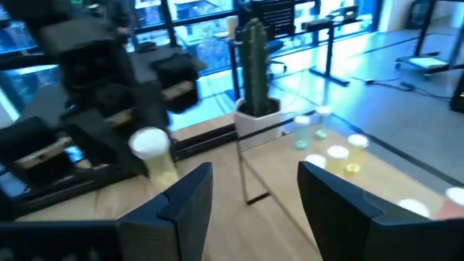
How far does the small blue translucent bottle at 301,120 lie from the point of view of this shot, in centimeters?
43.0 centimetres

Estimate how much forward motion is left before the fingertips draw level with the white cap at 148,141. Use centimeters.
8.1 centimetres

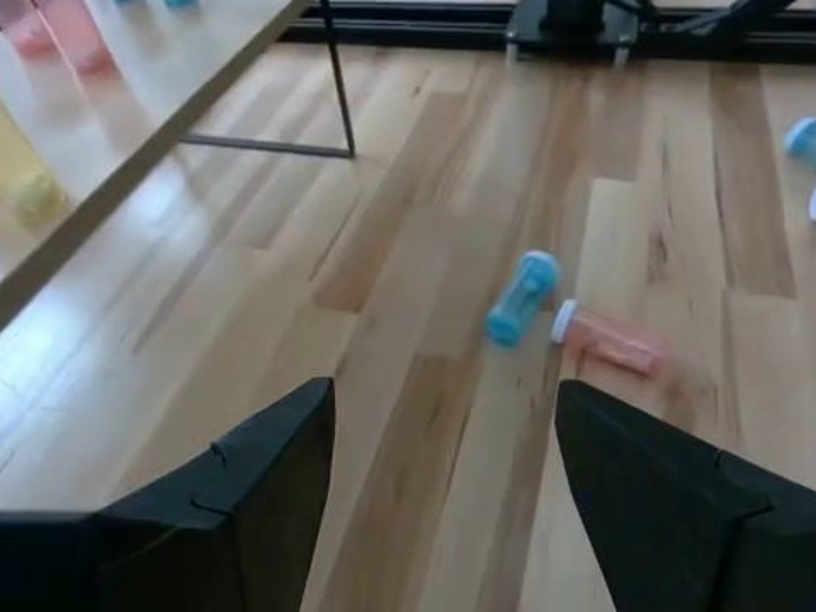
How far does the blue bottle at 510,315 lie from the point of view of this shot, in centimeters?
33.4 centimetres

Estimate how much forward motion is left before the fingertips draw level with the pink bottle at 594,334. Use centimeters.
19.8 centimetres

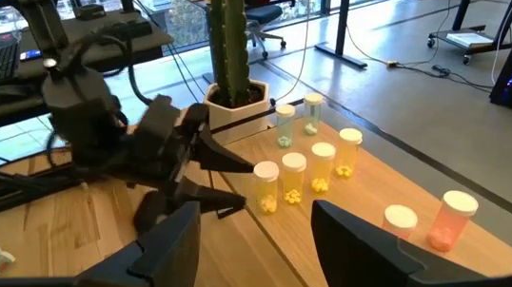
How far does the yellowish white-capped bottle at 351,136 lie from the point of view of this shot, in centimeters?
37.2 centimetres

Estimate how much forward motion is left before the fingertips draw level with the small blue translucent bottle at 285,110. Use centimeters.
34.0 centimetres

